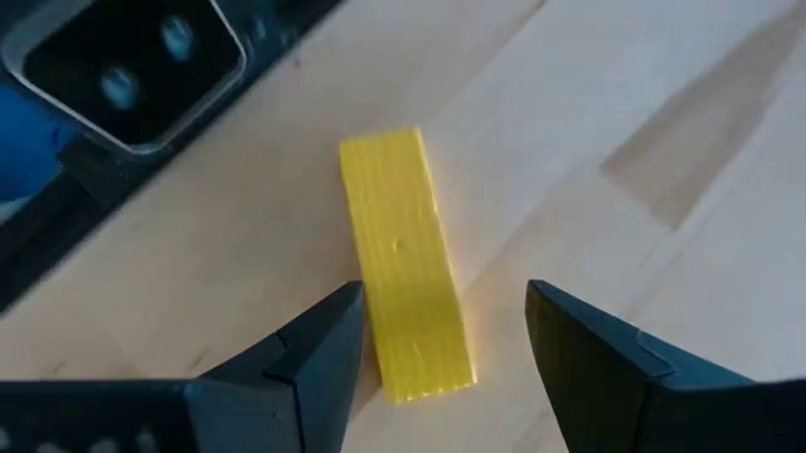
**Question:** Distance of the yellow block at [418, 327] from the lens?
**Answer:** It's roughly 0.105 meters from the lens.

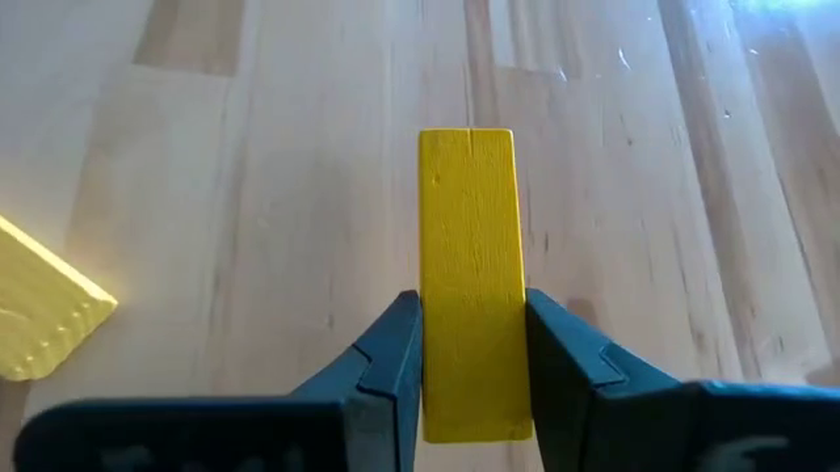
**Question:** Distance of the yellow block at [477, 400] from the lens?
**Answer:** It's roughly 0.089 meters from the lens.

